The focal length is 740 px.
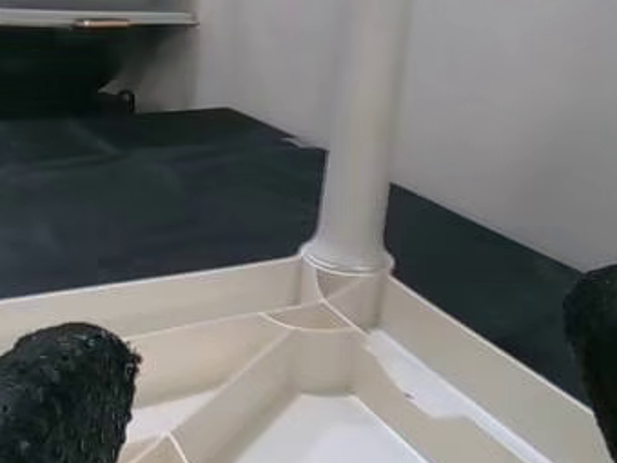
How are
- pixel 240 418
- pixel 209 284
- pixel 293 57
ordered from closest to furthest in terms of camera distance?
pixel 240 418
pixel 209 284
pixel 293 57

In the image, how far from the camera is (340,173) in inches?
16.26

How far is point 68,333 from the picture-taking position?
9.0cm

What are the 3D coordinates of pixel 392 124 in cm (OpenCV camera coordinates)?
(4.5, -5.7, 39.9)

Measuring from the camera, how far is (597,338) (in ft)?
0.299

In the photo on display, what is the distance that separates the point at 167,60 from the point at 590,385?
3.227 ft

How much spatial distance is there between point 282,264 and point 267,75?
19.07 inches

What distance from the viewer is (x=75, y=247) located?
48.0cm

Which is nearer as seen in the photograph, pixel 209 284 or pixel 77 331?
pixel 77 331

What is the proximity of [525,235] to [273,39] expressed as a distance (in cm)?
38.8

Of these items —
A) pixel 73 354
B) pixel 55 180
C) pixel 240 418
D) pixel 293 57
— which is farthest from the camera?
pixel 293 57

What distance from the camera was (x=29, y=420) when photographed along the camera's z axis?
0.234 feet

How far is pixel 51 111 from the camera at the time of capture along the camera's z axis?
912 millimetres

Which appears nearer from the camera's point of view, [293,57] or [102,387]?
[102,387]

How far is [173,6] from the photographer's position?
0.946 meters

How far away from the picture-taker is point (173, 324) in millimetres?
374

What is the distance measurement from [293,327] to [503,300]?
18.4cm

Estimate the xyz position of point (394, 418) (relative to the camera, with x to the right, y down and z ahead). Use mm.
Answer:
(40, 86, 332)

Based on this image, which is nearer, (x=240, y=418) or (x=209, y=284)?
(x=240, y=418)

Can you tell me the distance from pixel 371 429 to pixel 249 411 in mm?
56

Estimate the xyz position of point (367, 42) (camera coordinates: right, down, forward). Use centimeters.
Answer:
(3.1, -9.8, 38.9)

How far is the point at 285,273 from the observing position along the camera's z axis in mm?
411

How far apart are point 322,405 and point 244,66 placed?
614mm
